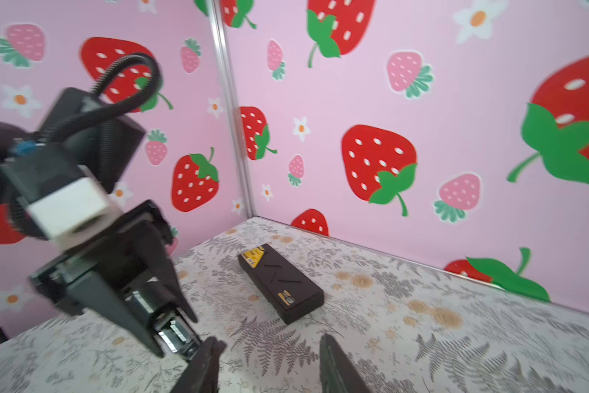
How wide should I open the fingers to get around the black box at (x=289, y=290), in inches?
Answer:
Looks like 3.6 in.
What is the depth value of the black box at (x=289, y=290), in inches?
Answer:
I'd say 18.6 in.
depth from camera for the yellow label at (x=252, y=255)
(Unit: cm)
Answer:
I'd say 61.3 cm.
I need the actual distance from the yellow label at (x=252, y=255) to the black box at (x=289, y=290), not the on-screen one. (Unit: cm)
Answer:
Close to 16.6 cm.
